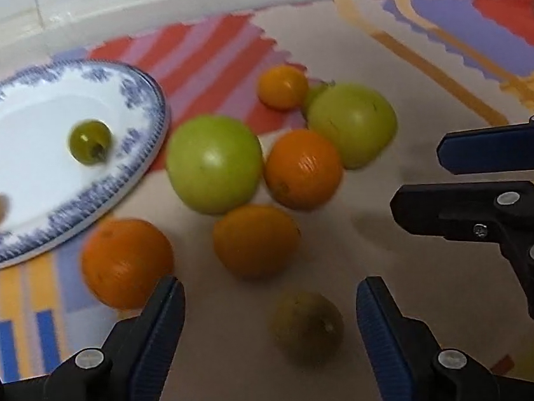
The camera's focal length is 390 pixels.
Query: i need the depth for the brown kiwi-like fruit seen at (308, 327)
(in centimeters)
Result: The depth is 13.9 cm.
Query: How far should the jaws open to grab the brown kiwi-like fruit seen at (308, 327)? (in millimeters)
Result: Best guess: 29 mm.
